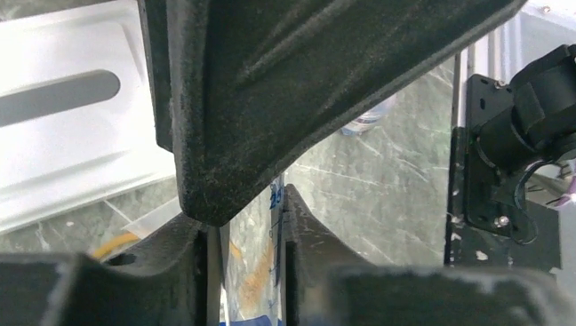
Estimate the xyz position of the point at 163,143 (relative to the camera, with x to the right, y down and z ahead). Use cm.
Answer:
(-3.4, -0.5, 10.2)

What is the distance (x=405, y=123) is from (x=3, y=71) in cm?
41.9

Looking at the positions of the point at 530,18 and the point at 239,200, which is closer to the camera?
the point at 239,200

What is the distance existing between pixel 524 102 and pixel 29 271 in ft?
1.353

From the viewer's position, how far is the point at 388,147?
426 mm

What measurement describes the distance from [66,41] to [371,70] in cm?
40.1

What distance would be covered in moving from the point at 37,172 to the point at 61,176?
0.067 feet

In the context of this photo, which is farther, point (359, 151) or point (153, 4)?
point (359, 151)

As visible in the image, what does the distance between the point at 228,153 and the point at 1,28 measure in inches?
16.67

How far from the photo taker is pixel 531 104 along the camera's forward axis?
0.352 metres

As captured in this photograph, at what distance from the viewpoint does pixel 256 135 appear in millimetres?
73

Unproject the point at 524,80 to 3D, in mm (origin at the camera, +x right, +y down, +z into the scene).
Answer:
(219, -77, 360)

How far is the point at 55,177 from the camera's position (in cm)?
32.5

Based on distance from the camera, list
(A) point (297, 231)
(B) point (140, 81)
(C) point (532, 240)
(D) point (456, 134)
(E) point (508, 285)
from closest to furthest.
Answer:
1. (E) point (508, 285)
2. (A) point (297, 231)
3. (B) point (140, 81)
4. (C) point (532, 240)
5. (D) point (456, 134)

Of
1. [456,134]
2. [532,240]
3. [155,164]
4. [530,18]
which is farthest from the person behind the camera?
[530,18]

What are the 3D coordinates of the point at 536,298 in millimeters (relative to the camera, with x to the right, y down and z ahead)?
(21, 12, 34)

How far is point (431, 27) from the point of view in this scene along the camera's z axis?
6.8 cm

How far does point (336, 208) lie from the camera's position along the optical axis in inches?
15.20

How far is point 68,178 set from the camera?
32.6 cm

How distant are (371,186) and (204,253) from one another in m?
0.330

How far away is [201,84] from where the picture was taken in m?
0.062

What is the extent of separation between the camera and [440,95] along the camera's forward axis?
1.544 ft

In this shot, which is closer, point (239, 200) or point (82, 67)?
point (239, 200)
